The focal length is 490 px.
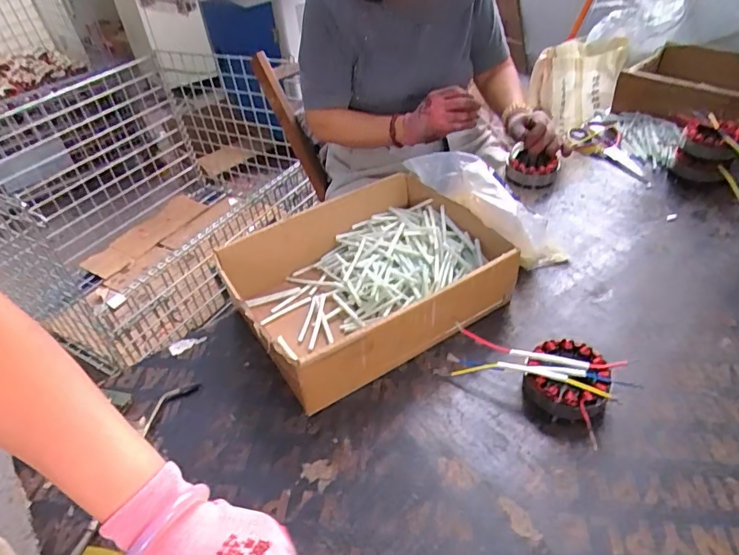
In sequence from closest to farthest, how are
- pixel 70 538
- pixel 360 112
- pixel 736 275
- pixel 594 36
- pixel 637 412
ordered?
pixel 70 538, pixel 637 412, pixel 736 275, pixel 360 112, pixel 594 36

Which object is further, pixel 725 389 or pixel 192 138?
pixel 192 138

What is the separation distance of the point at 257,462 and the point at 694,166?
81.8 cm

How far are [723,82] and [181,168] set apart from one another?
170.9cm

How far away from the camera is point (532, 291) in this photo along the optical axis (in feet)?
2.19

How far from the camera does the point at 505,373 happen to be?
0.56 m

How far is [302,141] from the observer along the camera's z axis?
1.25 meters

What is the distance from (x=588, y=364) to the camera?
20.69 inches

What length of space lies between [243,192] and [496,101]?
100.5cm

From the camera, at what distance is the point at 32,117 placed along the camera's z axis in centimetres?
171.9

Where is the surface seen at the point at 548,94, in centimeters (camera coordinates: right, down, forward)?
(43.2, -44.0, 119.1)

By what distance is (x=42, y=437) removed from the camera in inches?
12.48

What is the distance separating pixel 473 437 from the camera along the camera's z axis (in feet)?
1.70

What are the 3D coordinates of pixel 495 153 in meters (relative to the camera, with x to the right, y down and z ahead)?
(0.306, -0.303, 1.203)

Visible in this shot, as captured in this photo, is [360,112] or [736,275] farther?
[360,112]

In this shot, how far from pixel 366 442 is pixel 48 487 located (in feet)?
1.08

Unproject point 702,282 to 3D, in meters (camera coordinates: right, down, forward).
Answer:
(0.445, 0.006, 0.659)

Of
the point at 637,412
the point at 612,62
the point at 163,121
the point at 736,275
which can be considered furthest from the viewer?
the point at 163,121

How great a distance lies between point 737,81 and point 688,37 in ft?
0.74

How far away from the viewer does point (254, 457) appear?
520 millimetres

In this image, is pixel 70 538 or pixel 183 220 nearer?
pixel 70 538

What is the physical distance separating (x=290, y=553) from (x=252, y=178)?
1571mm

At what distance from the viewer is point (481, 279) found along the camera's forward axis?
0.58 metres
